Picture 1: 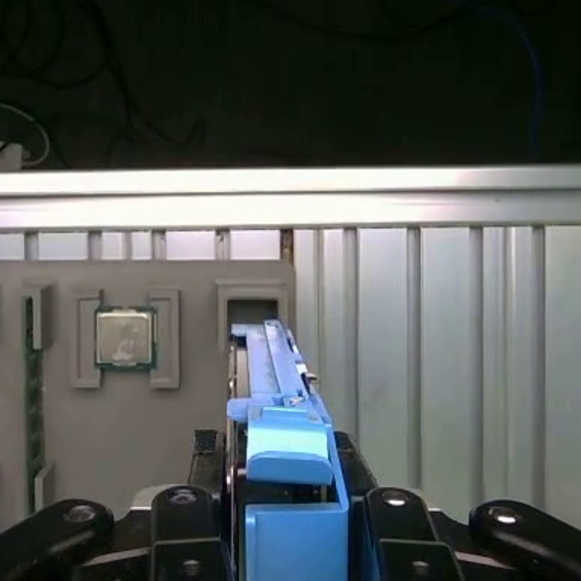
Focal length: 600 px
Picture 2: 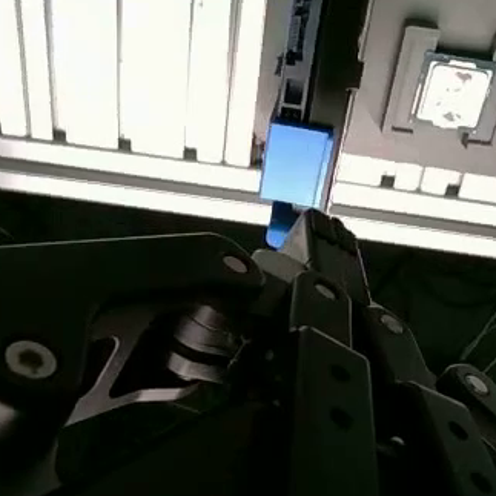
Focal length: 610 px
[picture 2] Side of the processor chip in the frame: right.
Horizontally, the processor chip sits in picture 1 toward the left.
